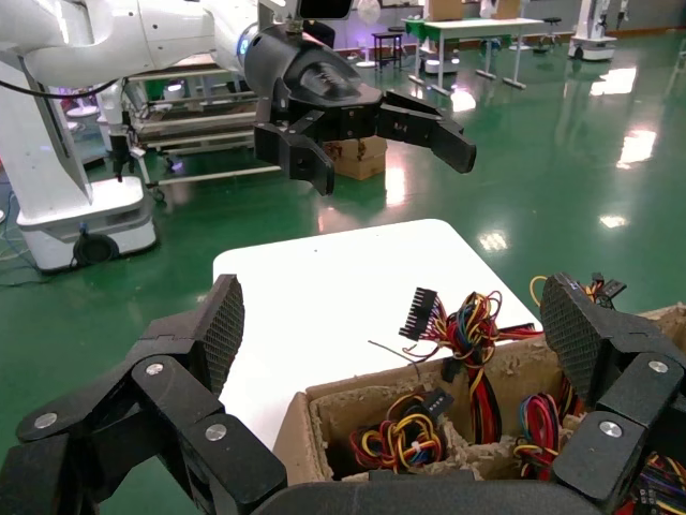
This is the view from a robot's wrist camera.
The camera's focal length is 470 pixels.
- camera range to the spot at pixel (5, 279) (m): 2.1
- the spot at pixel (534, 150) distance to camera (m): 3.3
- estimated depth of the spot at pixel (384, 384) (m): 0.4
- depth to the spot at pixel (165, 133) (m): 2.5
- distance from camera to the spot at pixel (524, 192) (m): 2.7
- the spot at pixel (402, 291) distance from lens (m): 0.9
- the spot at pixel (674, 171) observed depth (m): 2.9
- measured distance the spot at pixel (5, 279) to the spot at pixel (165, 133) (m): 1.0
